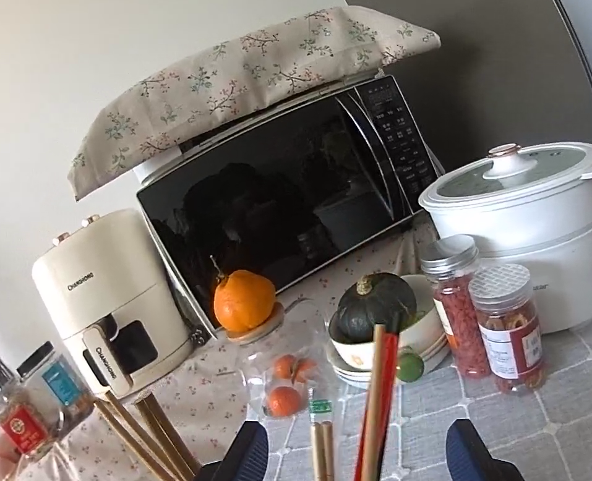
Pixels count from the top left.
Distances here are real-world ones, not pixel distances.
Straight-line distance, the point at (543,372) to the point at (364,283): 0.225 m.
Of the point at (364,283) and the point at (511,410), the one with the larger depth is the point at (364,283).
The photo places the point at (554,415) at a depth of 0.252 m.
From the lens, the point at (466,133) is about 0.744 m away.
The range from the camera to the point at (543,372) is 0.296 m.
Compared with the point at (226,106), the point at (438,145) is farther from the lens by 0.332 m.
